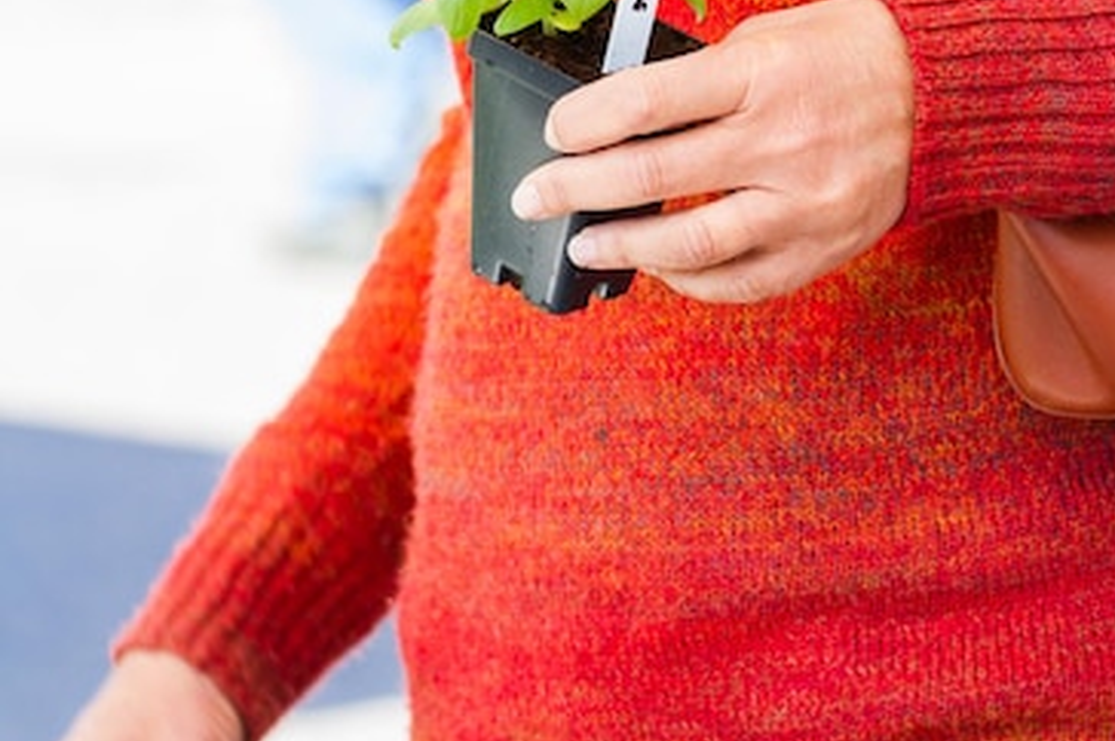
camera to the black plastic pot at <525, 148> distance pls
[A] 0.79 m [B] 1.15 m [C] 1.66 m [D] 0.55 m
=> [C] 1.66 m
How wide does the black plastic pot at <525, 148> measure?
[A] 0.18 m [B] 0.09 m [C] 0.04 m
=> [B] 0.09 m
